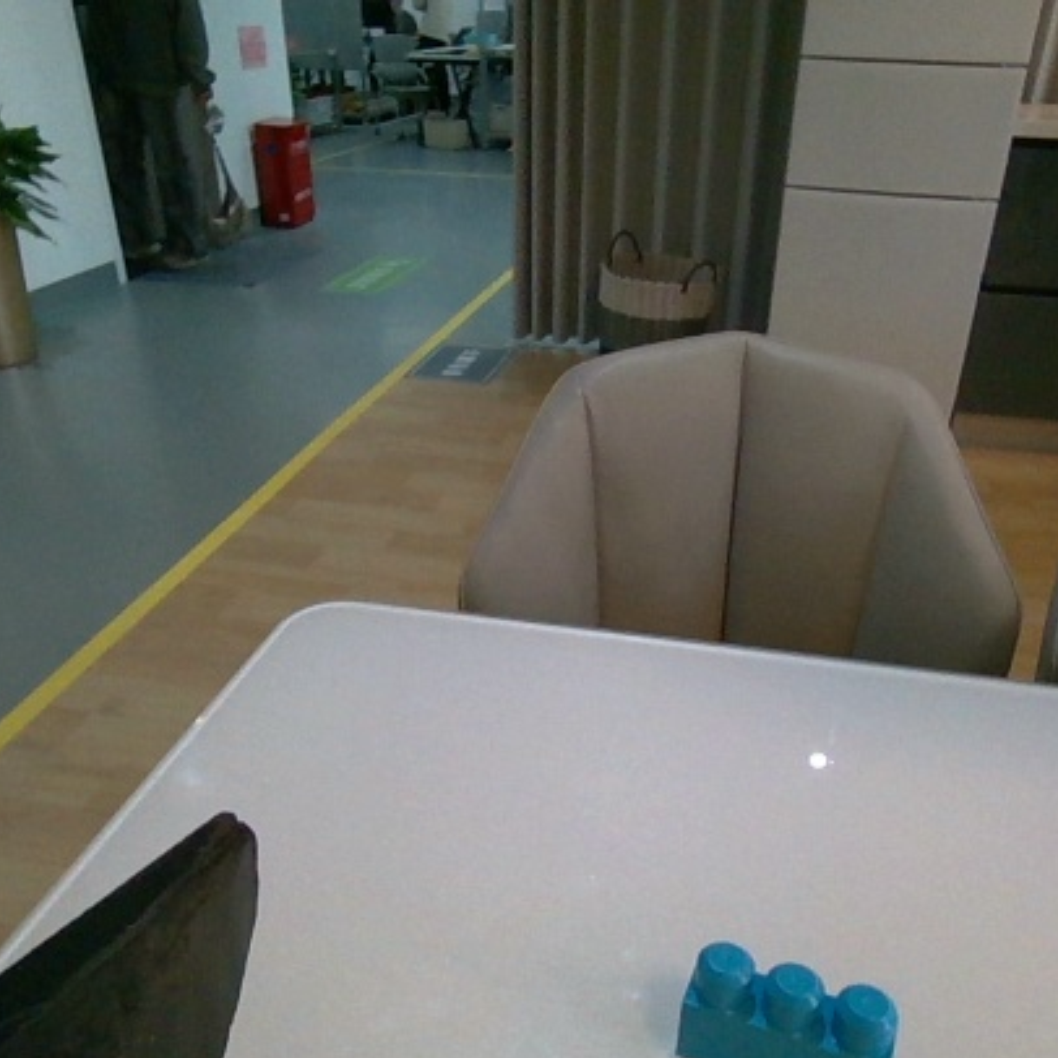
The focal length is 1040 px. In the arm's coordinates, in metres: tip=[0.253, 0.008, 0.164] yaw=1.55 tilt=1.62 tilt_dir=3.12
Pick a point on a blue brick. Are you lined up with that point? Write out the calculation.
Blue brick: at (772, 1028)
Spot straight below the gripper: below the picture
Error right in the picture ≈ 0.082 m
Error up in the picture ≈ 0.243 m
Picture right, in the arm's axes = (cos(yaw), sin(yaw)) = (cos(1.55), sin(1.55)) = (0.021, 1.000)
Picture up, in the arm's axes = (-sin(yaw), cos(yaw)) = (-1.000, 0.021)
Move = error right * picture right + error up * picture up = 0.082 * (0.021, 1.000) + 0.243 * (-1.000, 0.021) = (-0.241, 0.087) m
Goal = tip + move = (0.253, 0.008) + (-0.241, 0.087) = (0.012, 0.095) m
Distance to move = sqrt((-0.241)^2 + 0.087^2) = 0.256 m
Lined up (within 0.02 m)? 0.256 >= 0.02, so no
